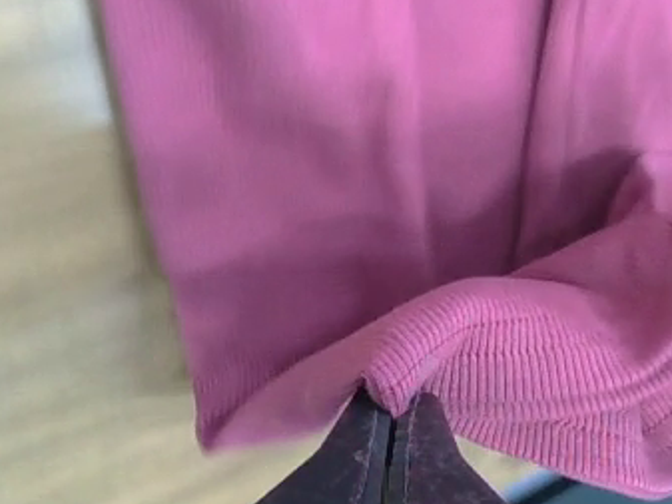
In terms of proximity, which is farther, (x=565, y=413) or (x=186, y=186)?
(x=186, y=186)

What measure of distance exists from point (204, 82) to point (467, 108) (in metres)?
0.073

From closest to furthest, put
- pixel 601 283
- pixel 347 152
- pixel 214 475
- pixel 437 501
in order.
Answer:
pixel 437 501, pixel 601 283, pixel 347 152, pixel 214 475

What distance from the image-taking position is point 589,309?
166 millimetres

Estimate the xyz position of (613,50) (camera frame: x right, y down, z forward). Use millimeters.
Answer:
(79, -57, 219)

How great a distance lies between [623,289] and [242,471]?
120 millimetres

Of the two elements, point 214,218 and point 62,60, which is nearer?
point 62,60

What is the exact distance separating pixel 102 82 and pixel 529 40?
0.111m

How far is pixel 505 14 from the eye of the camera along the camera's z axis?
0.680 ft

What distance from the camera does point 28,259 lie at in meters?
0.178

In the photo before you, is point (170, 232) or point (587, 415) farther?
point (170, 232)

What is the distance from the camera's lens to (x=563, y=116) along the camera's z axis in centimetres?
22.1

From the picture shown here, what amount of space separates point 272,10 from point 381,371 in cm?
8.5

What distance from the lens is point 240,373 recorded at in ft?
0.669

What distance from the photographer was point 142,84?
173 millimetres

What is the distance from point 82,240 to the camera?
182 millimetres

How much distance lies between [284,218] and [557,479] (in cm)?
17.8

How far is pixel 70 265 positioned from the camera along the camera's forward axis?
183mm

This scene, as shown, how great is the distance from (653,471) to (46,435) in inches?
5.64

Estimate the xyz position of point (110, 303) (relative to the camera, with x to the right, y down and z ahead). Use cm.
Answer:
(-5.2, 1.3, 19.0)

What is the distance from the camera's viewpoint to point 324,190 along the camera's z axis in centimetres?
20.0

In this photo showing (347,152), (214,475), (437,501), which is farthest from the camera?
(214,475)

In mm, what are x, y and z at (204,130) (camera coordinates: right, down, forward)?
(-29, -27, 182)
